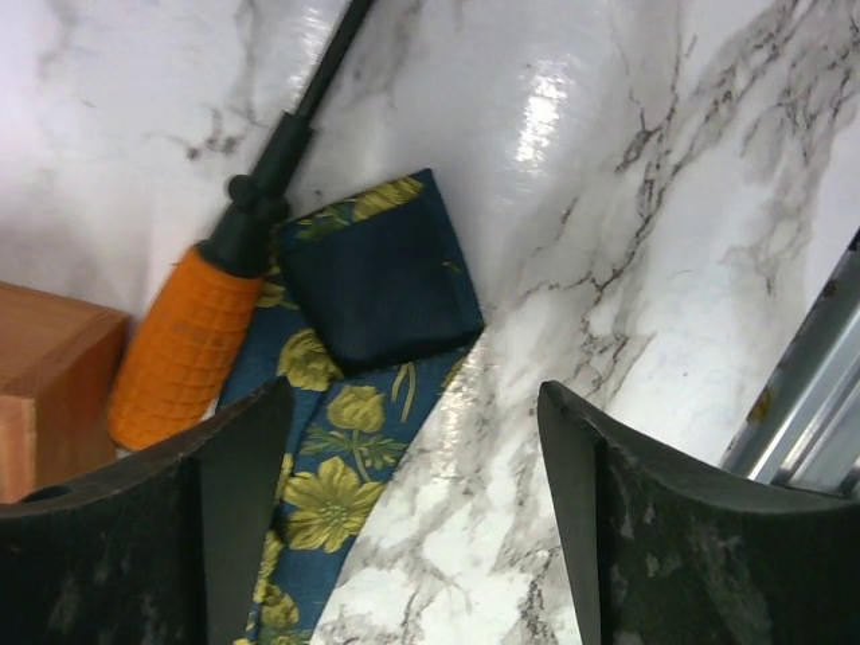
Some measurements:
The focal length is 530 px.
What's the distance between the gripper's fingertips and the orange-handled screwdriver near 182,350 (cm)? A rough figure will do. 6 centimeters
